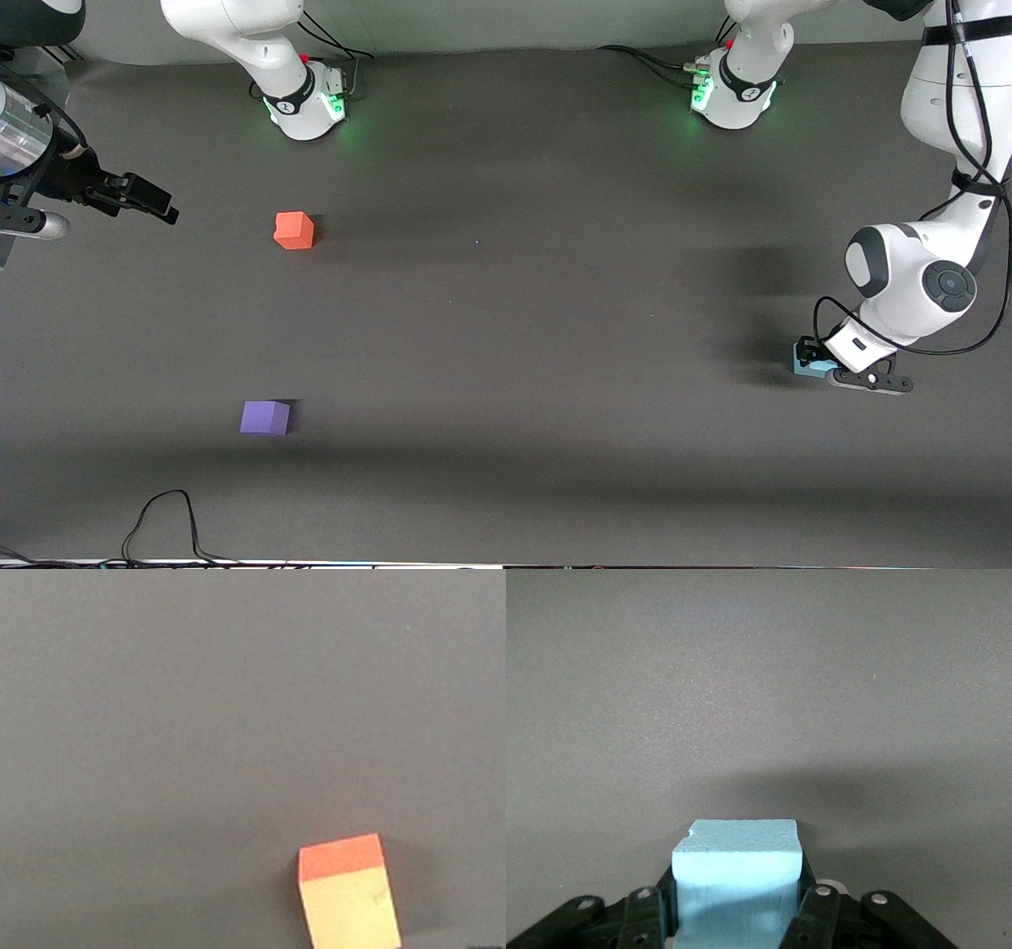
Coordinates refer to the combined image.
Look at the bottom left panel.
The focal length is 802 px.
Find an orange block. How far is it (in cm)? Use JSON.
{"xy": [347, 900], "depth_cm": 55.7}
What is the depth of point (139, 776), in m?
0.60
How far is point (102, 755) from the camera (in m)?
0.60
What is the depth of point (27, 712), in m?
0.60
